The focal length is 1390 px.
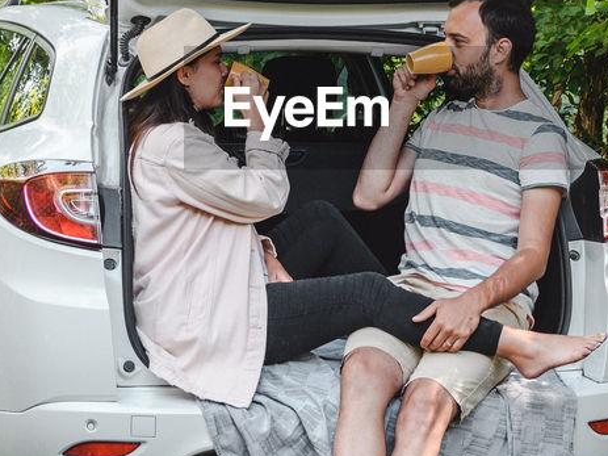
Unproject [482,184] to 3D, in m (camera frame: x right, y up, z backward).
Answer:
(0.55, 0.13, -4.28)

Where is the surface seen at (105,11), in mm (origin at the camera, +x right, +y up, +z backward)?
(-636, 699, -4510)

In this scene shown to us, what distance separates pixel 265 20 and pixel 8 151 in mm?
932

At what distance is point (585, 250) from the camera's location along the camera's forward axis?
426 centimetres

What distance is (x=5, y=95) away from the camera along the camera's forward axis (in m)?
4.51

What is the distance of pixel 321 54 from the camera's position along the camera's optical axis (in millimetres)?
4985

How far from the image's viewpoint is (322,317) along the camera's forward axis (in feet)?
13.4

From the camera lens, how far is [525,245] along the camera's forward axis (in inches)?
163

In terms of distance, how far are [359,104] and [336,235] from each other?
77cm

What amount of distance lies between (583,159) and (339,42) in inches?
34.7

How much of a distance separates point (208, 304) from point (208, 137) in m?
0.50

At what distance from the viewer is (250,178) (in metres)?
4.01

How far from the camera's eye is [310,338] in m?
4.10

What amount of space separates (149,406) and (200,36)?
1067 mm

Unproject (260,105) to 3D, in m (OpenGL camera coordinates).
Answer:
(-0.13, 0.38, -4.38)

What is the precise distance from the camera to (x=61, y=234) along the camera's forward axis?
12.4ft

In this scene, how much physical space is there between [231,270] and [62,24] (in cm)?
102

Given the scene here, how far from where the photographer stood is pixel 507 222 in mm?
4248
